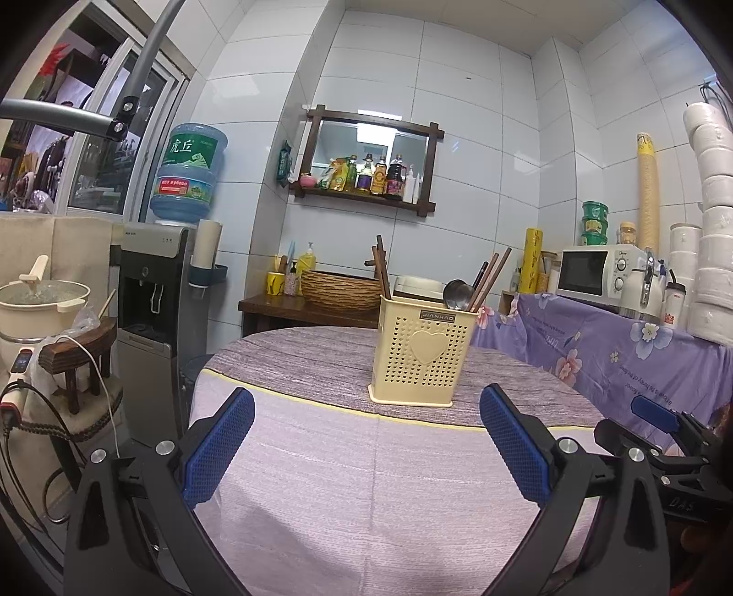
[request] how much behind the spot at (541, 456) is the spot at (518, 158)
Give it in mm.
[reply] Around 1339 mm
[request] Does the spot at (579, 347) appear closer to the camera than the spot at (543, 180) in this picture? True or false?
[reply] True
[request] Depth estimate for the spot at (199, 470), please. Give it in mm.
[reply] Around 62 mm
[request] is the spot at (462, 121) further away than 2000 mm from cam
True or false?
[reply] False
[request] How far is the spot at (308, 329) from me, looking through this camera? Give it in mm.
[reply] Around 752 mm
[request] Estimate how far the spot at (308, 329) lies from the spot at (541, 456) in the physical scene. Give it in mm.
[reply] Around 721 mm
